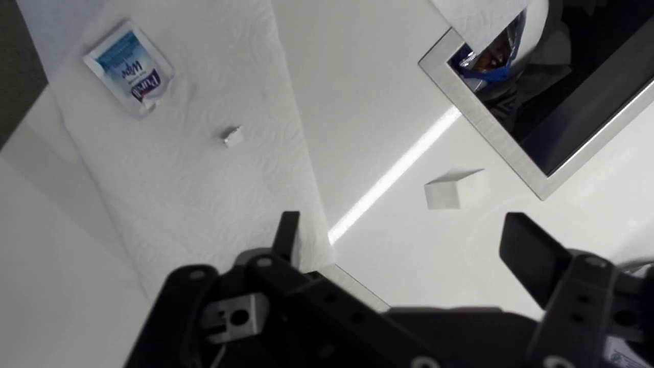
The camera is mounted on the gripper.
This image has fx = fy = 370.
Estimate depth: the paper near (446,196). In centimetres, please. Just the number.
35.6
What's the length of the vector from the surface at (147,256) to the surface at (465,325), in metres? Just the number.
0.324
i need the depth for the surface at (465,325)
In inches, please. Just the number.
3.6
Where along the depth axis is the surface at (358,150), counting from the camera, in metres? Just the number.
0.334
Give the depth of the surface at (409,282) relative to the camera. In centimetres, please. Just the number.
38.6
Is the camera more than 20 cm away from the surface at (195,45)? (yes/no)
yes
